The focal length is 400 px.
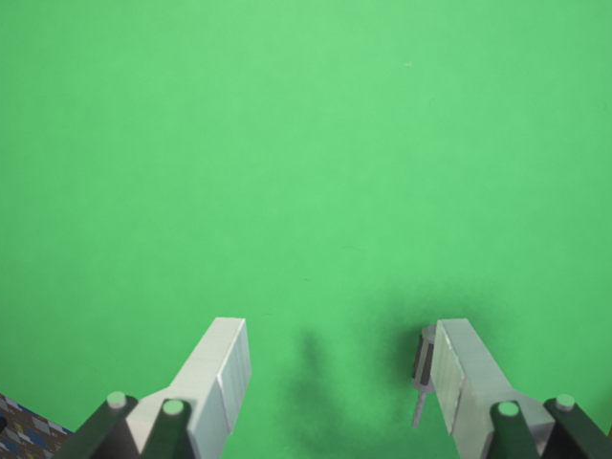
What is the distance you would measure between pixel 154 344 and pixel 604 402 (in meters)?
0.37

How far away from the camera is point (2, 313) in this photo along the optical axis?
28.3cm

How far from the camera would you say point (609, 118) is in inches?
7.19

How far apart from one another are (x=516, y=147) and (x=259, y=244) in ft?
0.52

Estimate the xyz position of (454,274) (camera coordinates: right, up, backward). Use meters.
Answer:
(0.089, -0.027, -0.227)

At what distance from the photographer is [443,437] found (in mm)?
275

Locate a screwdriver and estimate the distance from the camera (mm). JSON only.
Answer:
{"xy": [423, 369], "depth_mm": 231}

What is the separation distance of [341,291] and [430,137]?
0.340 ft

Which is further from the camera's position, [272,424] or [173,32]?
[272,424]

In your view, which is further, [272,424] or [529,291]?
[272,424]

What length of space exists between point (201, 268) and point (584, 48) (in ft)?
0.87

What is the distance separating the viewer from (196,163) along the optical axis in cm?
22.0

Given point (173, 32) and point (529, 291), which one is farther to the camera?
point (529, 291)

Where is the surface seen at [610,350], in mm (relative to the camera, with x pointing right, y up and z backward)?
(233, -95, -236)

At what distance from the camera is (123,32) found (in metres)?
0.20

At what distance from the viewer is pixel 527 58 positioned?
0.589 ft

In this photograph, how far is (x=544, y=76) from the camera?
0.18 meters

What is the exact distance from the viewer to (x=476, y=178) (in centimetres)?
20.6
